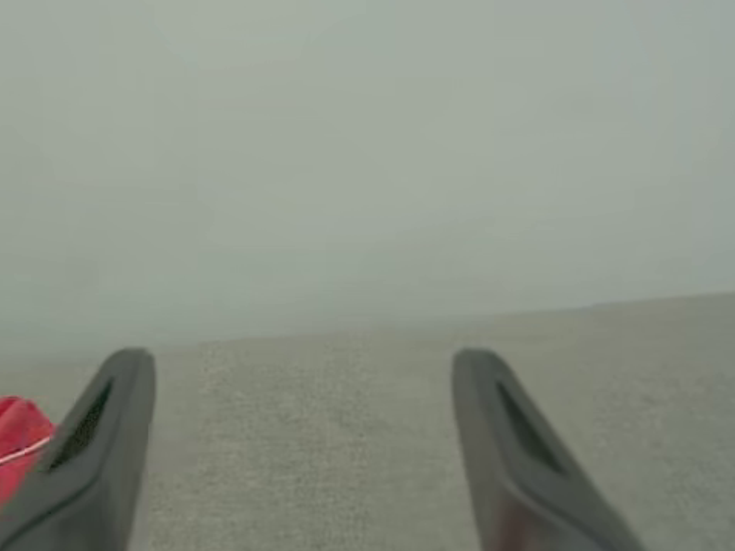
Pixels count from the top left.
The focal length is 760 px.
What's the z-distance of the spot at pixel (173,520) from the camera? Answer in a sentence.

It's roughly 0.260 m from the lens.

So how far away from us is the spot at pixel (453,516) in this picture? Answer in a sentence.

I'd say 0.255 m.

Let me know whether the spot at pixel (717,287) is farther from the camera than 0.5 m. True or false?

True.

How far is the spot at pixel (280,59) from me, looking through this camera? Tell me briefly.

Roughly 0.507 m from the viewpoint.

